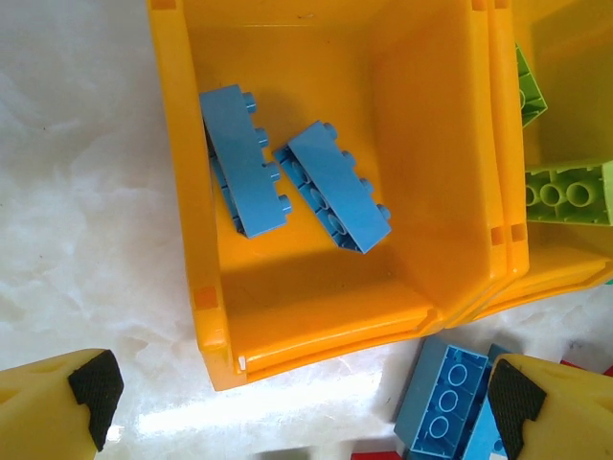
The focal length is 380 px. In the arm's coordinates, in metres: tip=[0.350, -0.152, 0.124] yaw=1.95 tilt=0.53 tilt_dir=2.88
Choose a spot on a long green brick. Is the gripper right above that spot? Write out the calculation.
Long green brick: at (571, 192)
Spot straight below the gripper: (234, 290)
Error right in the picture: about 0.171 m
Error up in the picture: about 0.054 m
Picture right, in the arm's axes = (cos(yaw), sin(yaw)) = (cos(1.95), sin(1.95)) = (-0.370, 0.929)
Picture up, in the arm's axes = (-sin(yaw), cos(yaw)) = (-0.929, -0.370)
Move = error right * picture right + error up * picture up = 0.171 * (-0.370, 0.929) + 0.054 * (-0.929, -0.370) = (-0.113, 0.139) m
Target = tip + move = (0.350, -0.152) + (-0.113, 0.139) = (0.237, -0.013) m
Length of the move = sqrt((-0.113)^2 + 0.139^2) = 0.179 m
Lined up (within 0.02 m)? 0.179 >= 0.02, so no
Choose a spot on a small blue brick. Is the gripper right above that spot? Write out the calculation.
Small blue brick: at (439, 402)
Spot straight below the gripper: (234, 290)
Error right in the picture: about 0.114 m
Error up in the picture: about -0.067 m
Picture right, in the arm's axes = (cos(yaw), sin(yaw)) = (cos(1.95), sin(1.95)) = (-0.370, 0.929)
Picture up, in the arm's axes = (-sin(yaw), cos(yaw)) = (-0.929, -0.370)
Move = error right * picture right + error up * picture up = 0.114 * (-0.370, 0.929) + (-0.067) * (-0.929, -0.370) = (0.020, 0.131) m
Target = tip + move = (0.350, -0.152) + (0.020, 0.131) = (0.370, -0.021) m
Length of the move = sqrt(0.020^2 + 0.131^2) = 0.133 m
Lined up (within 0.02 m)? 0.133 >= 0.02, so no
